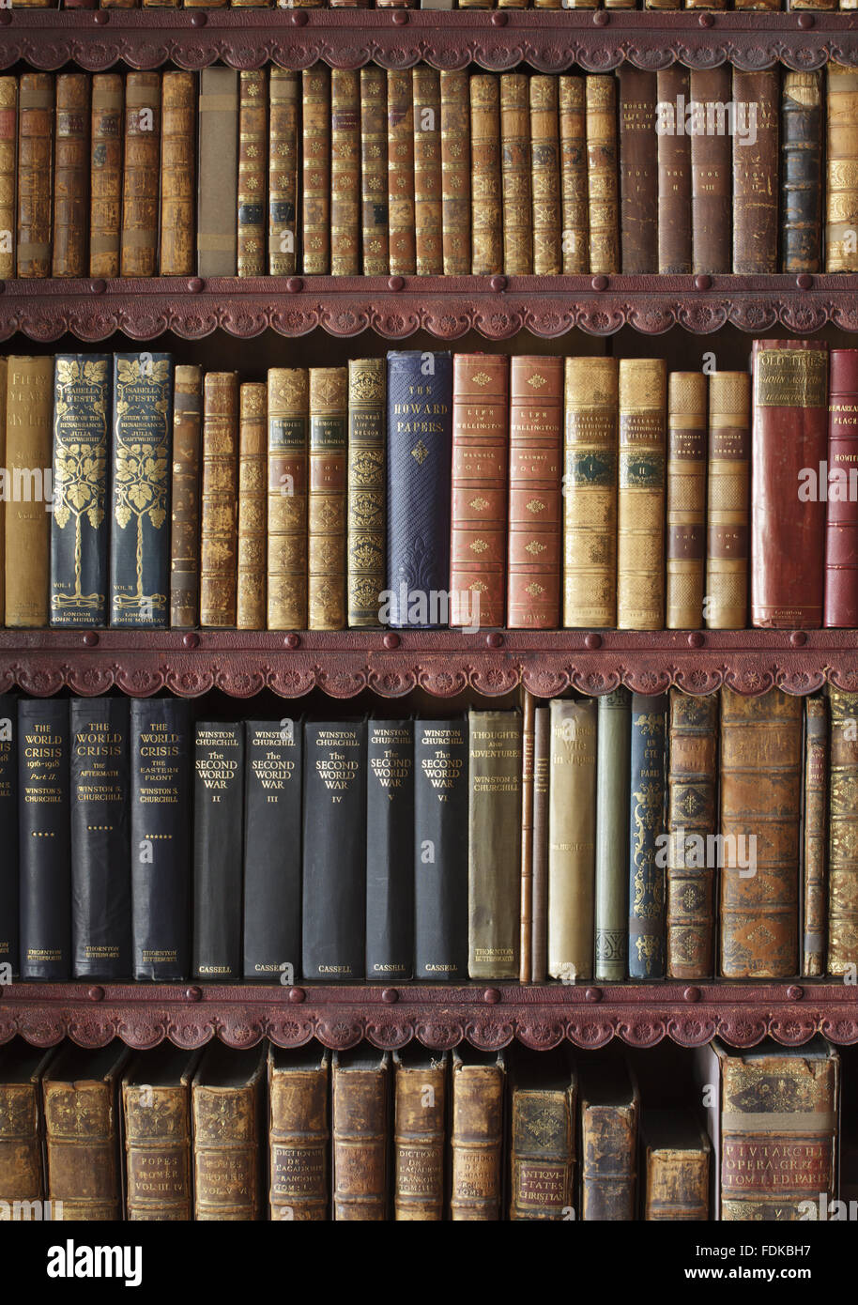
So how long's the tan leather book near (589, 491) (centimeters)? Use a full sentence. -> At full length, the tan leather book near (589, 491) measures close to 22.7 cm.
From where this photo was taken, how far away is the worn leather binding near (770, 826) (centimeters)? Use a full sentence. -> Relative to the camera, the worn leather binding near (770, 826) sits at a depth of 127.1 cm.
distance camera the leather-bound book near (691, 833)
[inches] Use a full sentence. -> In camera coordinates, the leather-bound book near (691, 833) has a depth of 50.1 in.
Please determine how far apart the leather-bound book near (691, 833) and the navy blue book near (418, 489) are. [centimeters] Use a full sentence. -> A string stretched from the leather-bound book near (691, 833) to the navy blue book near (418, 489) would measure 37.8 cm.
